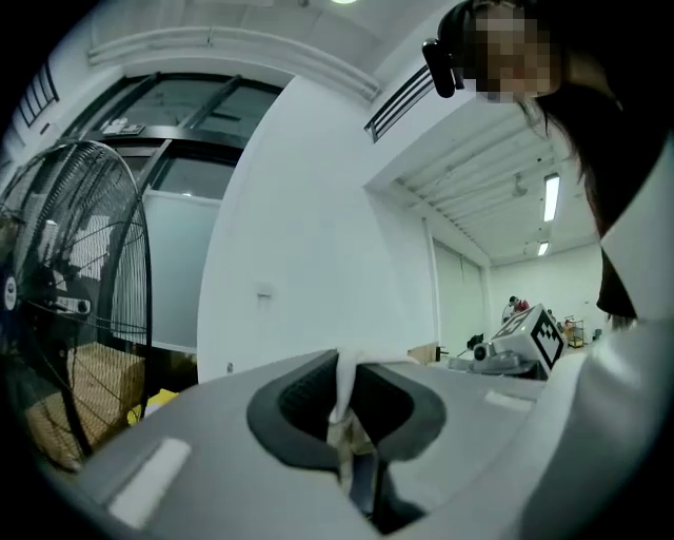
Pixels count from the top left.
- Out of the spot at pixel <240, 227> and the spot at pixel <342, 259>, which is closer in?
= spot at pixel <240, 227>
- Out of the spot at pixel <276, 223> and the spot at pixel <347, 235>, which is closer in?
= spot at pixel <276, 223>
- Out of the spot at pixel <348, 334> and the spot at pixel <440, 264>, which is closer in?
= spot at pixel <348, 334>
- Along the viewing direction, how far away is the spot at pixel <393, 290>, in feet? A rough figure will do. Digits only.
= 5
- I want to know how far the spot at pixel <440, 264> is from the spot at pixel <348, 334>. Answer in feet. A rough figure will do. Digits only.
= 7
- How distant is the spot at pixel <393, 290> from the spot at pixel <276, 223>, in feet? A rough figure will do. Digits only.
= 4
